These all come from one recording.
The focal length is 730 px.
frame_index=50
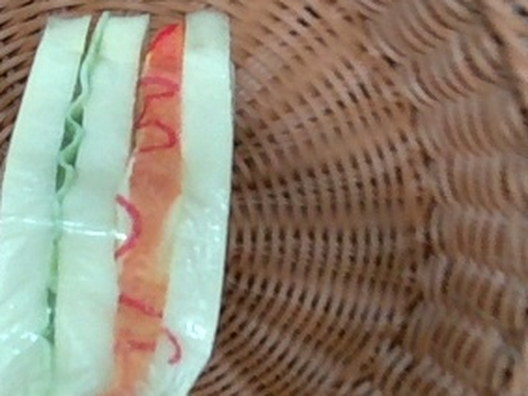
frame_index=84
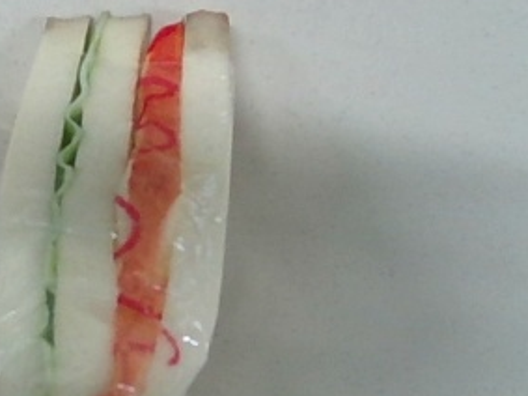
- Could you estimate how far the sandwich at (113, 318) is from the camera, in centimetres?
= 12.6
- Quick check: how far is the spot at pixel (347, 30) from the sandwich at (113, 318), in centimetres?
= 10.7
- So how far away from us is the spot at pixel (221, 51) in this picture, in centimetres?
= 17.2
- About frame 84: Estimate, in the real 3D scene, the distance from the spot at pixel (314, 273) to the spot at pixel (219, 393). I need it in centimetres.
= 4.7
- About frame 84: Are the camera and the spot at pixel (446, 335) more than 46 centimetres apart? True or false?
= False.
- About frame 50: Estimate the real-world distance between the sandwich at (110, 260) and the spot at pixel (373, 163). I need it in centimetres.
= 13.8
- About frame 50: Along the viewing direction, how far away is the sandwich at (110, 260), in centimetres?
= 14.0
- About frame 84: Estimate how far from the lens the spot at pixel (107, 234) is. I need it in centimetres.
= 13.4
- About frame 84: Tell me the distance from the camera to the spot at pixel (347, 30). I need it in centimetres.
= 19.7
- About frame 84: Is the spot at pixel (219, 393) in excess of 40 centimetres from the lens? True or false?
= False.
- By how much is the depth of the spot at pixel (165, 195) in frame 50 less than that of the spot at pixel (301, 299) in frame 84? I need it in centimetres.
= 6.7
